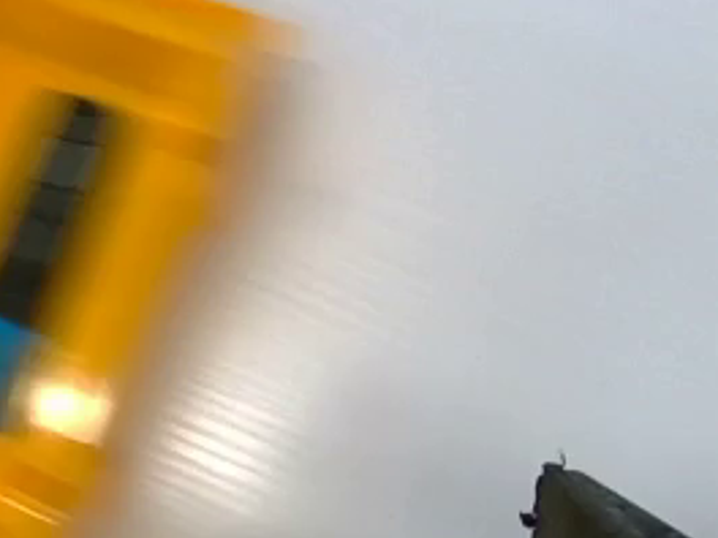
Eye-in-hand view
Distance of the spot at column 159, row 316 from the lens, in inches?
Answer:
12.9
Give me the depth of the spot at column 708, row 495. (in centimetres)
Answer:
32.6
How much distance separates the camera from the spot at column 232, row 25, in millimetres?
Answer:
304
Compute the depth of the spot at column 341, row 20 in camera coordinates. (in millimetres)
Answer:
347
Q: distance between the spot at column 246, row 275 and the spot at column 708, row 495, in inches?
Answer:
6.1
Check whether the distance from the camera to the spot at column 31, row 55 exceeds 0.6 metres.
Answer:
no
